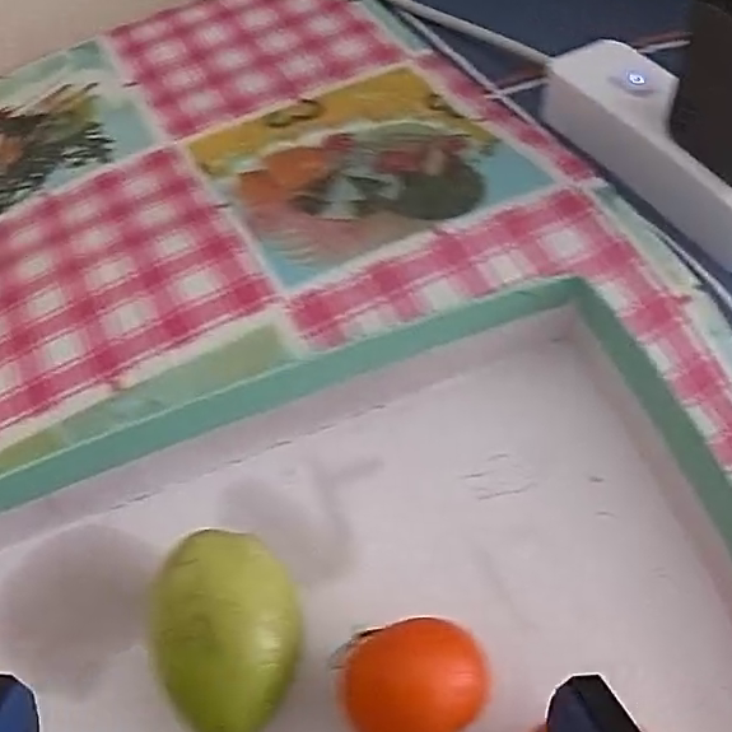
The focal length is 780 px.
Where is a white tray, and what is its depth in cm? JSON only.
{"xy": [492, 480], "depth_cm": 22.1}
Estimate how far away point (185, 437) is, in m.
0.222
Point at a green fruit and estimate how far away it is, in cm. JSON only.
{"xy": [223, 601], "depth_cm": 17.8}
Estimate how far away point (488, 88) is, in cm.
31.5
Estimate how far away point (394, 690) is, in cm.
16.9
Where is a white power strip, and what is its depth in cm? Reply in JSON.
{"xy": [605, 94], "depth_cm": 26.6}
